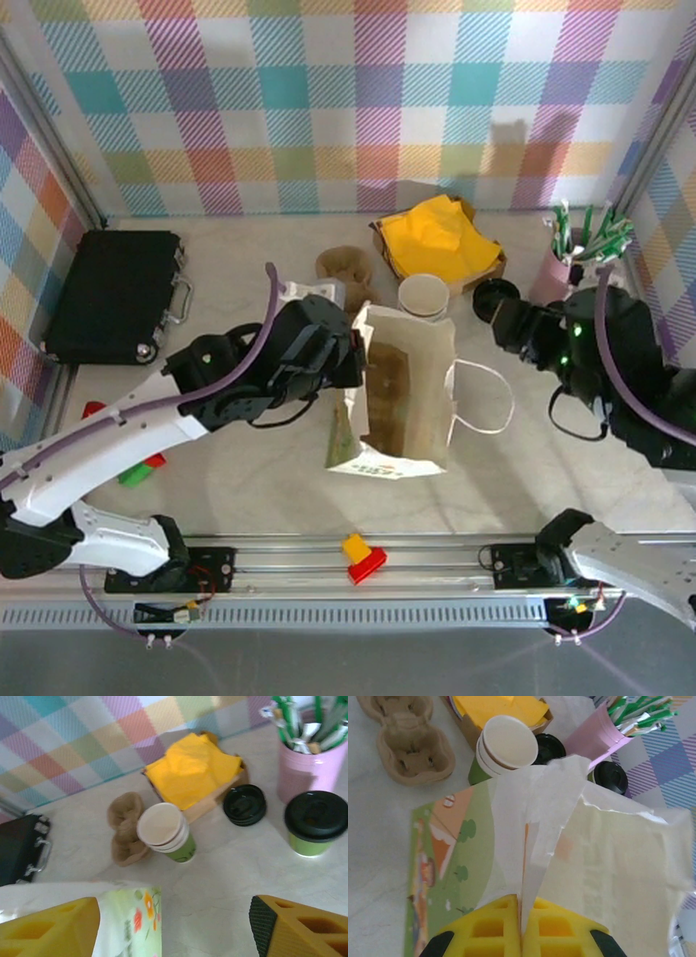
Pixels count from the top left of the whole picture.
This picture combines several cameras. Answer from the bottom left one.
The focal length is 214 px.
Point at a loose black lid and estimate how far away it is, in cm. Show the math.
Location: (244, 804)
Endpoints: (224, 812), (264, 799)
Apparent size = √((264 - 224)² + (812 - 799)²) = 42 px
Real size ≈ 8.6 cm
Distance = focal length · real size / apparent size = 214 · 8.6 / 42 = 43.8 cm
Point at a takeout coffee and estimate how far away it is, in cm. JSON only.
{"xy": [316, 824], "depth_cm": 30.9}
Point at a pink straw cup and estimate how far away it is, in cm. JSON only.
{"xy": [309, 772], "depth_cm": 35.7}
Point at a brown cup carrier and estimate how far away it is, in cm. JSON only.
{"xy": [126, 828], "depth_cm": 54.1}
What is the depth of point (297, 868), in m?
0.401
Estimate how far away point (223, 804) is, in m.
0.480
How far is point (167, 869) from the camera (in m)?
0.504
